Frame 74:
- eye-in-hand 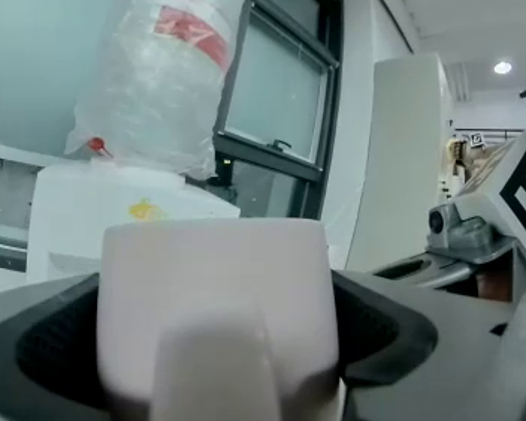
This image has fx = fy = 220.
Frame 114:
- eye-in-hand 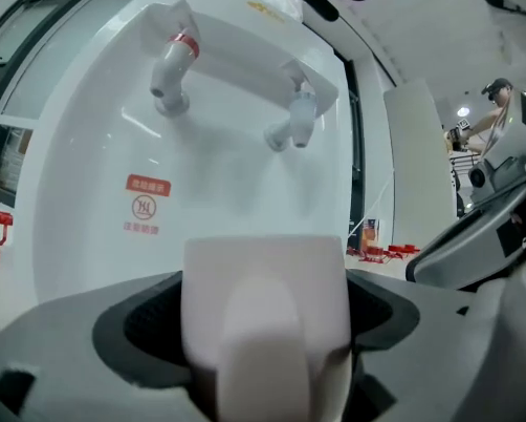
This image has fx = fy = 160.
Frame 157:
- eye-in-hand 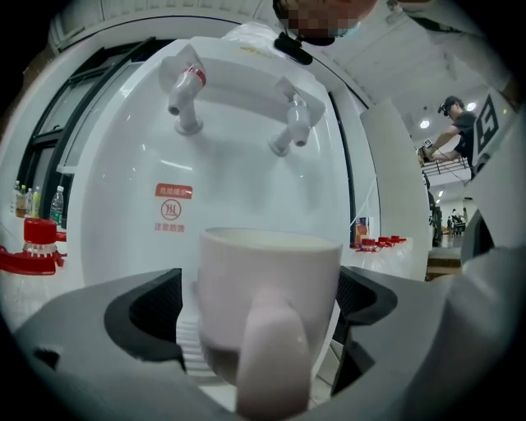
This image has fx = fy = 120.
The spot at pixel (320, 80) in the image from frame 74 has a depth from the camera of one hundred forty-three centimetres.
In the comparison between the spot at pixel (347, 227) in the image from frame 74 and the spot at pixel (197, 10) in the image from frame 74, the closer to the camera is the spot at pixel (197, 10) in the image from frame 74.
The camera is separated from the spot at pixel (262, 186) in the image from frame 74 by one hundred forty-eight centimetres.
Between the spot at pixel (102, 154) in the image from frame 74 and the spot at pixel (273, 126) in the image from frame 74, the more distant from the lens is the spot at pixel (273, 126) in the image from frame 74.
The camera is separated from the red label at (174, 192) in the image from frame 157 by nine centimetres.
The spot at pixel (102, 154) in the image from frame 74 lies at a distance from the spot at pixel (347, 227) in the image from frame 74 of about one hundred thirty-five centimetres.
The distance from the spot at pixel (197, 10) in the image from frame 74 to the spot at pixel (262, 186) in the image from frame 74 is one hundred twenty-four centimetres.
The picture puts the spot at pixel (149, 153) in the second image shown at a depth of ten centimetres.
